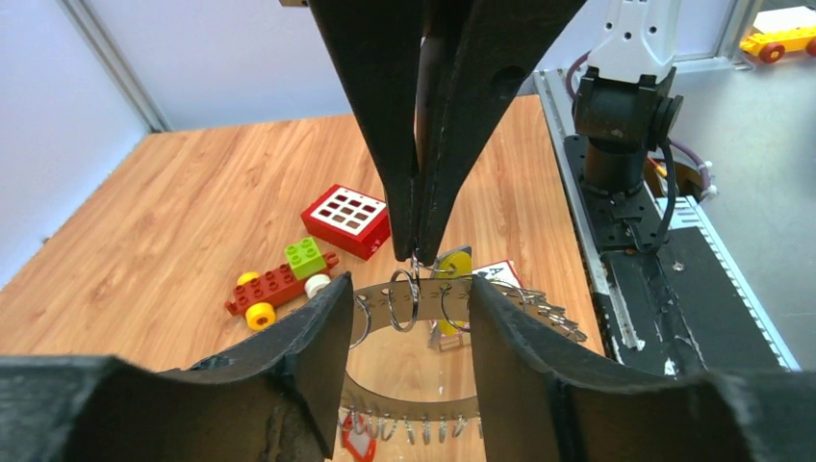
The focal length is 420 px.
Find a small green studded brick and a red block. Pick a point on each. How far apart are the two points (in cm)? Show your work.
Small green studded brick: pixel (304, 257), depth ≈ 41.8 cm
Red block: pixel (344, 218), depth ≈ 46.9 cm
Gap across the image ≈ 5.1 cm
Depth gap = 46.9 − 41.8 = 5.1 cm
Distance = √(gap across the image² + depth gap²) = √(5.1² + 5.1²) = 7.2 cm
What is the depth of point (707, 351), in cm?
33.4
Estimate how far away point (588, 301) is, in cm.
38.7
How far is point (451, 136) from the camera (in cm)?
10.8
